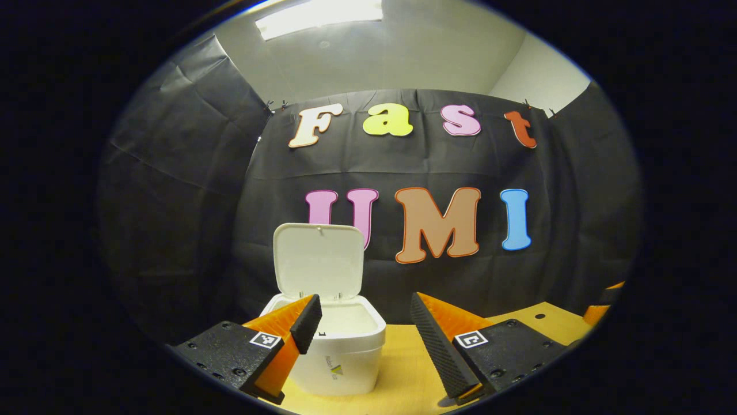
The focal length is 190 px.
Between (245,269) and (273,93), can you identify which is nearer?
(245,269)

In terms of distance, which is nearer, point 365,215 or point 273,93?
point 365,215

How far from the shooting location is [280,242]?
320mm

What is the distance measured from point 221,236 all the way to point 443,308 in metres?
0.905

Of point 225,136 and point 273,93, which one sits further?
point 273,93

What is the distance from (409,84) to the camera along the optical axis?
5.209 feet

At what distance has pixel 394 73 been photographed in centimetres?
145.6

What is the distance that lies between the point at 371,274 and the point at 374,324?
370 millimetres

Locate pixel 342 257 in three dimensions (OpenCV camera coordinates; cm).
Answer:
(-5.4, 11.1, 35.7)

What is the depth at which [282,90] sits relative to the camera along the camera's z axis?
1533 millimetres

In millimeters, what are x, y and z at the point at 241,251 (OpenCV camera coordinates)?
(-617, 229, 707)

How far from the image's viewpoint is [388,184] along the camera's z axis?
2.155 feet

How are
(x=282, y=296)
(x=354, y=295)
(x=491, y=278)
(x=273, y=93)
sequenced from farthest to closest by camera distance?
(x=273, y=93) → (x=491, y=278) → (x=354, y=295) → (x=282, y=296)

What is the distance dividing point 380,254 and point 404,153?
45.0 centimetres

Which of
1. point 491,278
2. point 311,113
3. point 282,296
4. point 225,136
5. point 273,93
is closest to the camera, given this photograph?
point 282,296

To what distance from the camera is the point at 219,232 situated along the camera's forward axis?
24.32 inches

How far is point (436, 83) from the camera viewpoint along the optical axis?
57.79 inches

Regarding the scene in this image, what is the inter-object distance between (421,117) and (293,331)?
0.880 metres

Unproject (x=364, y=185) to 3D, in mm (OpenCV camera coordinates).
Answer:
(-15, -100, 674)

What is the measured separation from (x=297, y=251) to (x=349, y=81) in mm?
2147

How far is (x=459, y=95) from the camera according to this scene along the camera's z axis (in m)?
0.674

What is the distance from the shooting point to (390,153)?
0.693 metres

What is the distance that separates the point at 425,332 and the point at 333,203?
2.075 feet
